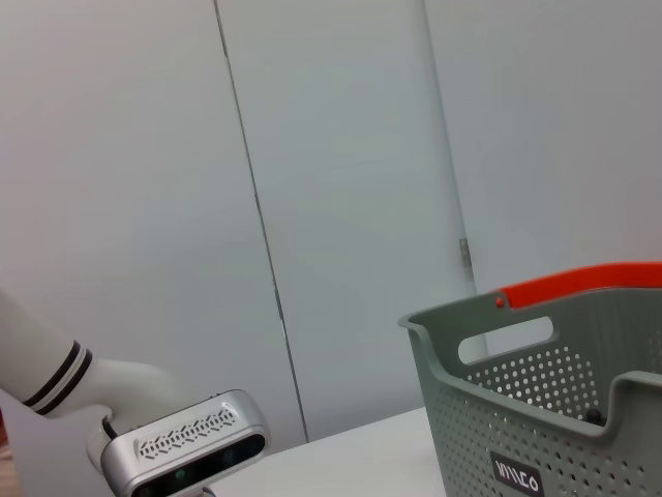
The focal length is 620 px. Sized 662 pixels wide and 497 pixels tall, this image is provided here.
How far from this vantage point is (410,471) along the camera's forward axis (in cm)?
72.0

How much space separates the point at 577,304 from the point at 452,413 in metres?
0.22

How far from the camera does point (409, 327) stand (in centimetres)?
54.3

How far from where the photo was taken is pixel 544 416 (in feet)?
1.26

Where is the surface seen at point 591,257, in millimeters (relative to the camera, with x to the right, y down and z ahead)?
(302, 8, 752)

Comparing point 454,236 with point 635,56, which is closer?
point 635,56

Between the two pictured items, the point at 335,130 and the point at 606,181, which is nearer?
the point at 606,181

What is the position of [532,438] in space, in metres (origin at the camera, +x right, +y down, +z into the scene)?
(0.125, 0.121, 0.406)

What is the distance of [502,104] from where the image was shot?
852mm

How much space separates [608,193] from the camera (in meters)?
0.71

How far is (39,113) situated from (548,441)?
81.4 cm

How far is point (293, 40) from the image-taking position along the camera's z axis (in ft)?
3.09

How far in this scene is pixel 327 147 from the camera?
95.3 cm

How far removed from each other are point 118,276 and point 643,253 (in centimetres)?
69.4

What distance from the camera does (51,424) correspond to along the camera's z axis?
3.024ft

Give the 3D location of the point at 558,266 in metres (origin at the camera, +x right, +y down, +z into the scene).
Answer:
(0.282, 0.021, 0.806)

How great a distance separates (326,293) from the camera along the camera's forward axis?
96.4 centimetres

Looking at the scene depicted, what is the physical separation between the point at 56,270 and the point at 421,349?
0.61 meters

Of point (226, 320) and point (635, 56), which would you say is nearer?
point (635, 56)

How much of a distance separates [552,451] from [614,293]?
301mm

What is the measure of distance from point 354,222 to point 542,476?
59.9cm
